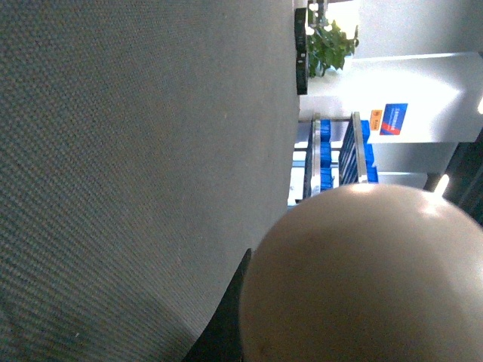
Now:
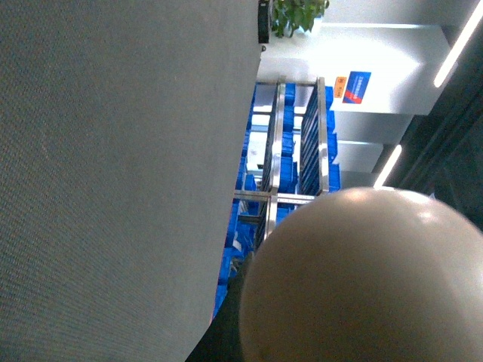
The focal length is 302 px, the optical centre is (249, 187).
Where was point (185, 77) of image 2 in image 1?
[249, 159]
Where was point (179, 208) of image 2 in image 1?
hidden
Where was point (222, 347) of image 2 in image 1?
on the gripper
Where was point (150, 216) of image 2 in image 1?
hidden
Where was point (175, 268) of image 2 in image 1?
hidden
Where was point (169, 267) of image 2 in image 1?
hidden
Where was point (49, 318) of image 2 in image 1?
out of view
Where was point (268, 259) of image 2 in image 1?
on the gripper
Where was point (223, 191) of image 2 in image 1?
hidden
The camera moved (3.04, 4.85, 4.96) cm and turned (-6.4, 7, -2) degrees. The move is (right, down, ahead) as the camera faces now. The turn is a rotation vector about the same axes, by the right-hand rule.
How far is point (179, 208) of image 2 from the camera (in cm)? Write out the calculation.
Same point in image 1: hidden, so can't triangulate
Depth by eye ≈ 39.5 cm
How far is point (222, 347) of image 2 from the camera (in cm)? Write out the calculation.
Same point in image 1: it moves with the camera, so can't triangulate
Depth by eye ≈ 8.2 cm
